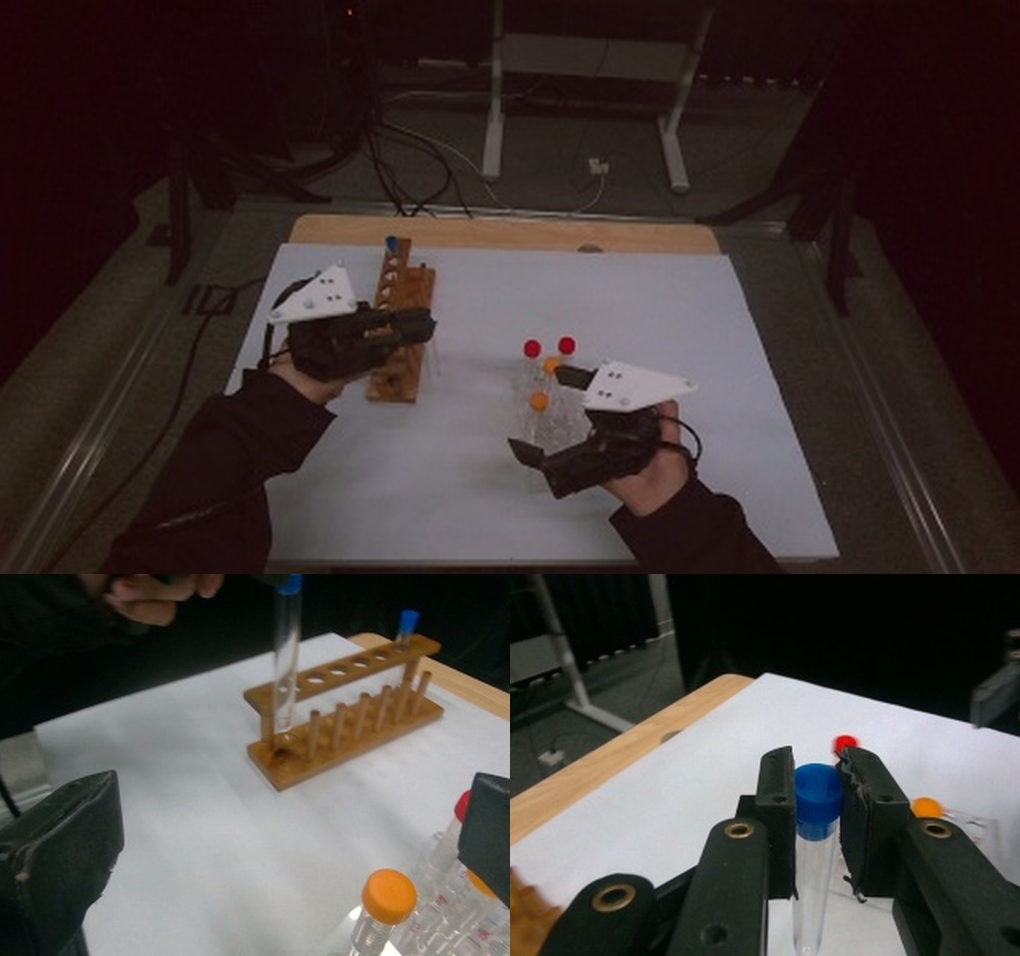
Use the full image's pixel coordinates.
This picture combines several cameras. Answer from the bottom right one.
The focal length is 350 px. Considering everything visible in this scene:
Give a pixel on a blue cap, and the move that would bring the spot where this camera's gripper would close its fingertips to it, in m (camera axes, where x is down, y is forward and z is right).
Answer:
[816,791], offset (-0.001, -0.023, -0.002)

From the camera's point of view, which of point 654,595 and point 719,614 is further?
point 654,595

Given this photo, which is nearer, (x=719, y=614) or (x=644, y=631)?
(x=719, y=614)

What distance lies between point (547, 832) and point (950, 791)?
464 mm

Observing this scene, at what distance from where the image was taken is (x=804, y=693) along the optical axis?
623 mm

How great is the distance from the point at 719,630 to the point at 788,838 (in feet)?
5.197

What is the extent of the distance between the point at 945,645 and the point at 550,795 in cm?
96.6

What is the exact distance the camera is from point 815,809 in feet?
0.293

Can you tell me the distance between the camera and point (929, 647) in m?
0.944

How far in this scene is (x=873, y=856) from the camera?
7.2cm

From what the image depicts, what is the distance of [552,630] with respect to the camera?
60.77 inches

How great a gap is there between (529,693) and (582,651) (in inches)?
16.20

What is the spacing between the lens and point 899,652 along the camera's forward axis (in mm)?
1008

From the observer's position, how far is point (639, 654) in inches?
97.12

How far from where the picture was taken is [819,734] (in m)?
0.520

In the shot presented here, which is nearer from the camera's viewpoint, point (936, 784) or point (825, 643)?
point (936, 784)

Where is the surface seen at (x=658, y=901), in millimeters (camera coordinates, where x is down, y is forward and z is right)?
(24, 61, -18)

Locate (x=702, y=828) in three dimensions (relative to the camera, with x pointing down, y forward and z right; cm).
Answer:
(6.8, 38.1, -6.8)
